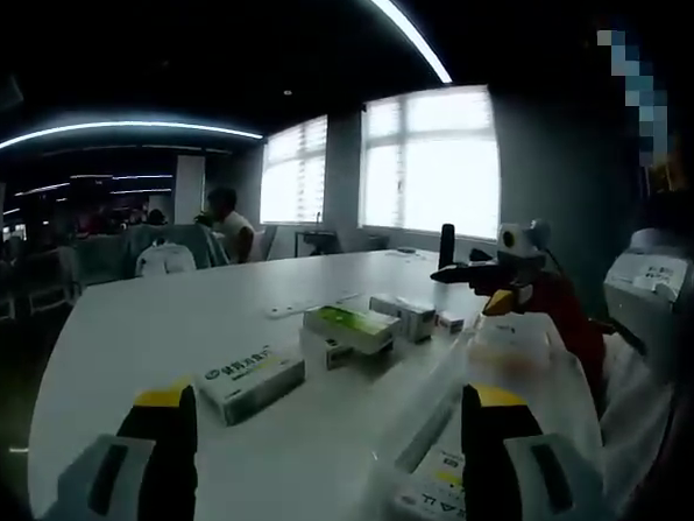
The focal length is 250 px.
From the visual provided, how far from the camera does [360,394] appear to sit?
0.259 metres

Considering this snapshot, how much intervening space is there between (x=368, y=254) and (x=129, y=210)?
18.135 feet

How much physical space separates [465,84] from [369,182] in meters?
1.813

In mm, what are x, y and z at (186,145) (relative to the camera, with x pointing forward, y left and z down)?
(4342, 3601, -2719)

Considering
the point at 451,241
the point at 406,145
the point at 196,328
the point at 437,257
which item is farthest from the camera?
the point at 406,145

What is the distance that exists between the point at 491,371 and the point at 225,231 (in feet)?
6.375

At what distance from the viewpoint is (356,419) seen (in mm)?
217

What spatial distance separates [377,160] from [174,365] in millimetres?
3161

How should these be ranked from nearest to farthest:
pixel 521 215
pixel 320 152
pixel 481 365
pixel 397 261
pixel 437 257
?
pixel 481 365
pixel 397 261
pixel 437 257
pixel 521 215
pixel 320 152

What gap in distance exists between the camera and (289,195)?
4125mm

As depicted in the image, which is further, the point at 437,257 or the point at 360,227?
the point at 360,227

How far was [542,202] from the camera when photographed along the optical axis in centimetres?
176.6

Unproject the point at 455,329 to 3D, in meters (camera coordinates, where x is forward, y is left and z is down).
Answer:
(0.441, -0.216, 0.132)

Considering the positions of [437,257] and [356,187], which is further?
[356,187]

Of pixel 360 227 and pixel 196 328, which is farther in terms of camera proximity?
pixel 360 227

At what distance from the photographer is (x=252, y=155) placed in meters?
4.783

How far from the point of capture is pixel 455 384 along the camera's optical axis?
0.275 m

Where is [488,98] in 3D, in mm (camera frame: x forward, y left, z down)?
(1955, -1573, -1803)

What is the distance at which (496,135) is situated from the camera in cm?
198.5

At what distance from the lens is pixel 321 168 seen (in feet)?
11.761

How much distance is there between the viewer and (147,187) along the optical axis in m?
4.099

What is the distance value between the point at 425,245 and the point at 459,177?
33.72 inches

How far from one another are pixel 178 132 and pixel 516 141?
5.602m
